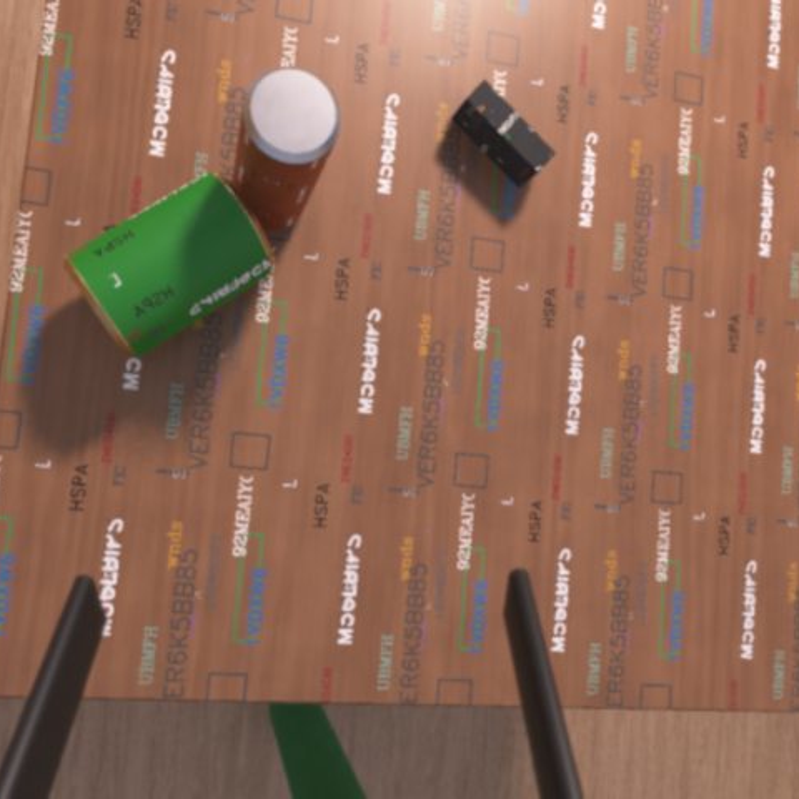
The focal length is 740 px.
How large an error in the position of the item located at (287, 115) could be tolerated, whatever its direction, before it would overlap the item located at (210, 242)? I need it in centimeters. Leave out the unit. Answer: 0.7
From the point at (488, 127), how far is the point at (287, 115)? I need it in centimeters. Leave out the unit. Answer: 19.7
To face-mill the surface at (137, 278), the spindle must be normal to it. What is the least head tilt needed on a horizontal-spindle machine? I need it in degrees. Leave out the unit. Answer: 84
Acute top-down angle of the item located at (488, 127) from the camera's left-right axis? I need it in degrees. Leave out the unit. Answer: 42
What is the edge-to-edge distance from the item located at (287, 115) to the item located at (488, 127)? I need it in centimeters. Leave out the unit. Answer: 12.4
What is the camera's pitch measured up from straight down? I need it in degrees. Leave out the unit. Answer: 16
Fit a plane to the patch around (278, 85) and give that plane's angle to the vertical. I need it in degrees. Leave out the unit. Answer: 90
